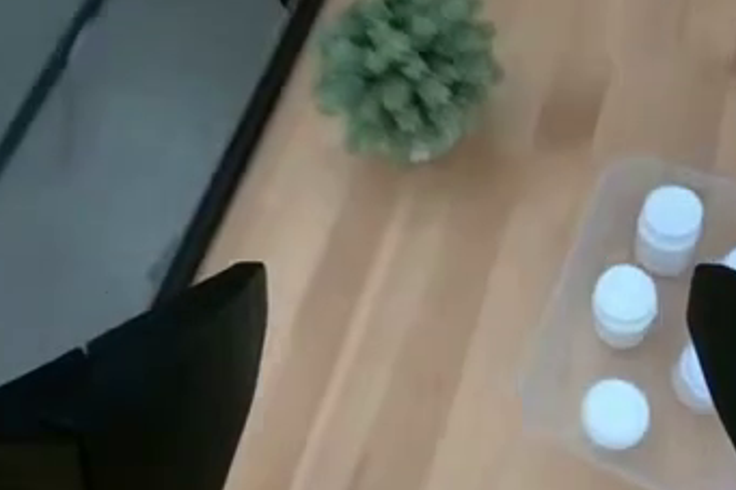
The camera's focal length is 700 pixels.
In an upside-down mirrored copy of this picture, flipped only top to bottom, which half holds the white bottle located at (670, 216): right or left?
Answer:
Right.
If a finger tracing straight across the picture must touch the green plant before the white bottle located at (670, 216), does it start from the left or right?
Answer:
Left.
